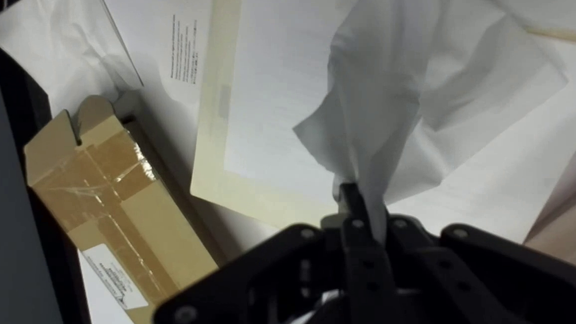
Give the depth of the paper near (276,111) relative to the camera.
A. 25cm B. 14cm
A
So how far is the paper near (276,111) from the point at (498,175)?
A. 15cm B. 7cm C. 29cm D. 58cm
A
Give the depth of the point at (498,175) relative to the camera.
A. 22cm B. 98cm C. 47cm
A
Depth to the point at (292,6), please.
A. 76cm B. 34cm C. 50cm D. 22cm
D
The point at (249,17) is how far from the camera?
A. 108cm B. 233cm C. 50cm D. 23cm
D
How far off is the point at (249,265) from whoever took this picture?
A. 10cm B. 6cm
A
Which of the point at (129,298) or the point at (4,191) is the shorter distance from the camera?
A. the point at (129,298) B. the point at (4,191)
A
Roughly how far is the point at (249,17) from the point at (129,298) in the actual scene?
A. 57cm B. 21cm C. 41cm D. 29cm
D
